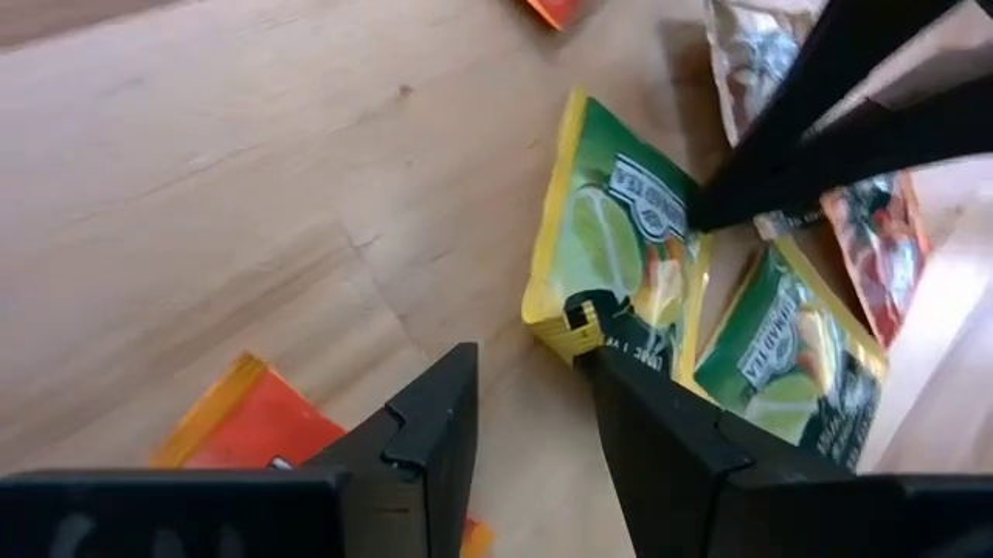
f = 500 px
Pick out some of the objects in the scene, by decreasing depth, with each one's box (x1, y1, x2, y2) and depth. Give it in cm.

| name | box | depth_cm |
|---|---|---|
| red packet | [822, 172, 931, 347] | 19.2 |
| red packet | [151, 353, 493, 558] | 9.1 |

